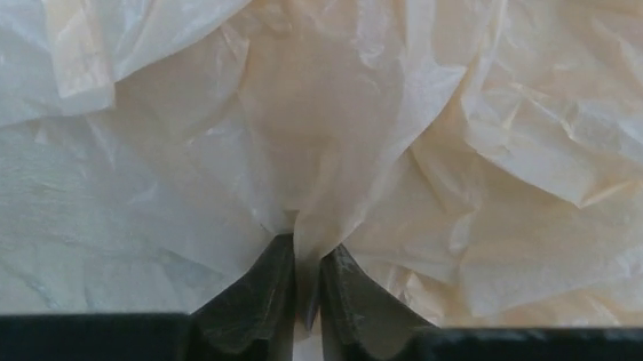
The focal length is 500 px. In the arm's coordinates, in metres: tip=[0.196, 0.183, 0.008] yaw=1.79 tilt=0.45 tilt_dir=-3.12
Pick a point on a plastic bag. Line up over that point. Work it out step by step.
Plastic bag: at (306, 61)
Where the gripper would land: (306, 242)
Error right in the image ≈ 0.000 m
Error up in the image ≈ 0.056 m
Image right, in the arm's axes = (cos(yaw), sin(yaw)) = (cos(1.79), sin(1.79)) = (-0.217, 0.976)
Image up, in the arm's axes = (-sin(yaw), cos(yaw)) = (-0.976, -0.217)
Move = error right · image right + error up · image up = 0.000 · (-0.217, 0.976) + 0.056 · (-0.976, -0.217) = (-0.055, -0.012) m
New position = tip + move = (0.196, 0.183) + (-0.055, -0.012) = (0.141, 0.171) m
Distance to move = √((-0.055)² + (-0.012)²) = 0.056 m
Lined up before the move (within 0.02 m)? 0.056 ≥ 0.02, so no
